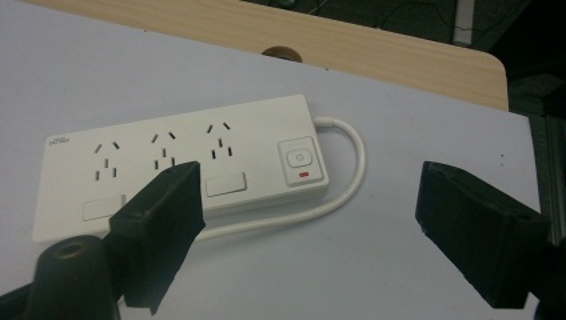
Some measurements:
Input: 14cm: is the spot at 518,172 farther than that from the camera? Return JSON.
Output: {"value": true}
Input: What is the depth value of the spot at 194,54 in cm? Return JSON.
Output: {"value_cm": 29.9}
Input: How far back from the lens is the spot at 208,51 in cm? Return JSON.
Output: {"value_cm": 30.0}
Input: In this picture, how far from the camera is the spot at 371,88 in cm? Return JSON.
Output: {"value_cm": 28.0}
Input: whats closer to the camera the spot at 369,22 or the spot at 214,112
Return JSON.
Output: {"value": "spot at 214,112"}
